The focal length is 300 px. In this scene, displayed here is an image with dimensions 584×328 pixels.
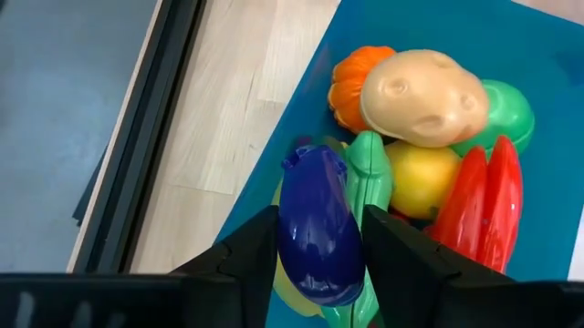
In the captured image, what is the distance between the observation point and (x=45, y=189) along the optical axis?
966 mm

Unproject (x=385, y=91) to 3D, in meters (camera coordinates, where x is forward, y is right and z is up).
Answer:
(0.125, 0.039, 0.032)

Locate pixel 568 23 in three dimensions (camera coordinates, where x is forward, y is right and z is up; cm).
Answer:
(13.5, 12.6, 6.6)

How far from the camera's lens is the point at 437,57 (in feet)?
0.397

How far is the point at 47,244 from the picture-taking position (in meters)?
0.925

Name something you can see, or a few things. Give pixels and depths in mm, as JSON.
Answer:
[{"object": "tupperware", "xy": [273, 173], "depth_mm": 121}]

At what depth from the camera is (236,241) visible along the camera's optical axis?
74 millimetres

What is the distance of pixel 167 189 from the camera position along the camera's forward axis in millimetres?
178

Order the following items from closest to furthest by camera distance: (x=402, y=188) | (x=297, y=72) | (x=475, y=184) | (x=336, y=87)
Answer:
(x=475, y=184), (x=402, y=188), (x=336, y=87), (x=297, y=72)

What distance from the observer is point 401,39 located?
0.173 meters

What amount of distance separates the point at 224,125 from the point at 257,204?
8.9cm

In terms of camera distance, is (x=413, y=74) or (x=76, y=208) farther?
(x=76, y=208)

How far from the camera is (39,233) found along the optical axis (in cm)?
93.5

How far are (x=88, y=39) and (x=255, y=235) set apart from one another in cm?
136.0

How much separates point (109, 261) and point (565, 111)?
24.1cm

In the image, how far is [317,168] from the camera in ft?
0.319

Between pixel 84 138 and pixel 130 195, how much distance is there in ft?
3.502

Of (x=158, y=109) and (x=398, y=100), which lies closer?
(x=398, y=100)
